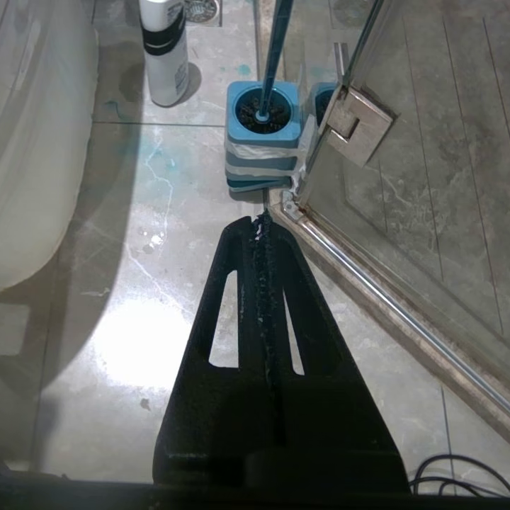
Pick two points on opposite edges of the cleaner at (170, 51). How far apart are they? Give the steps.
Physical size ≈ 6.5 cm
Edge pixels: (145, 53), (186, 50)
Apparent size = √((186 - 145)² + (53 - 50)²) = 41 px
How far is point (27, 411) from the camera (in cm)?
64.6
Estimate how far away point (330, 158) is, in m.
0.573
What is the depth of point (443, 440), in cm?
62.5
